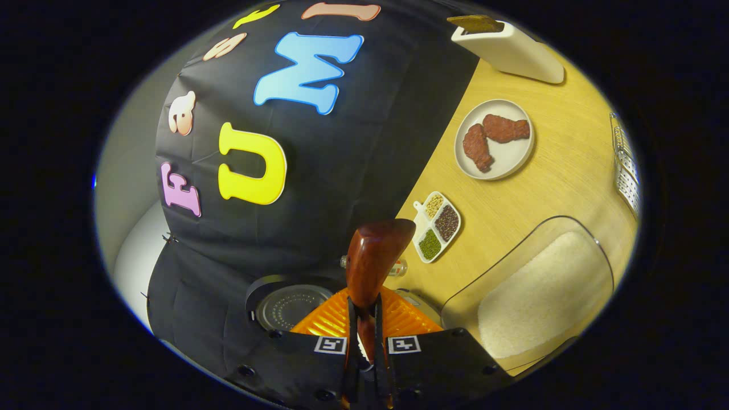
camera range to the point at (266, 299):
0.268 meters
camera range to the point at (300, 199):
0.649 meters
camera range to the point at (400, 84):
0.457 meters
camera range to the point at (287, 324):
0.298 meters
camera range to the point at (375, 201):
0.695 meters
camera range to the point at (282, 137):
0.532 meters
